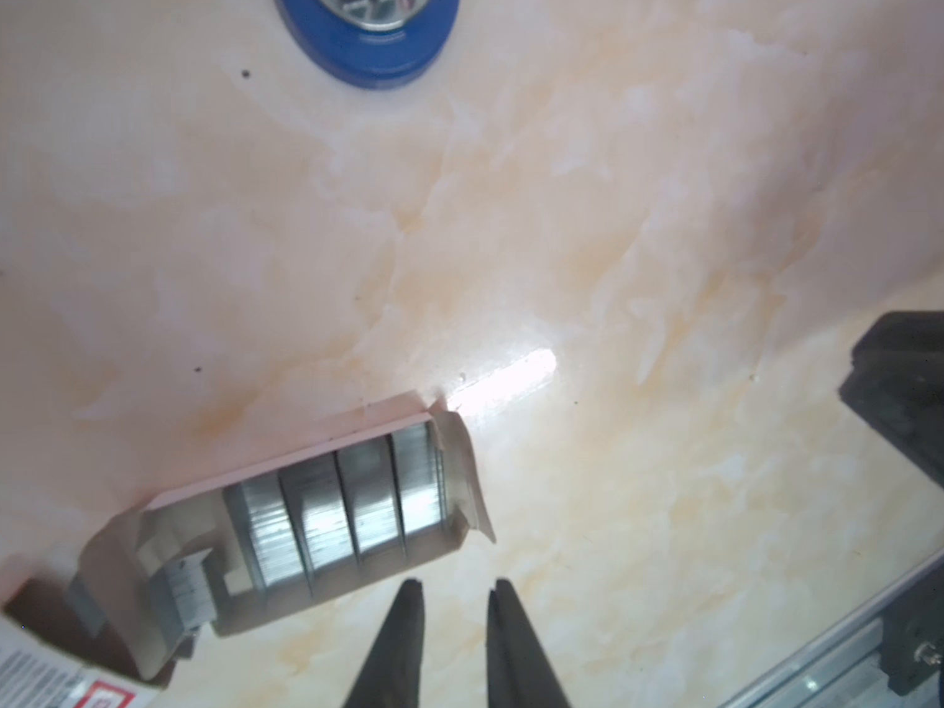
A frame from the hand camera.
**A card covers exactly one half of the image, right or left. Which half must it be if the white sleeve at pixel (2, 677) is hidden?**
Left

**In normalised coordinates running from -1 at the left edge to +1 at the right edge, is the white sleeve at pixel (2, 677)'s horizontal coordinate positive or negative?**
Negative

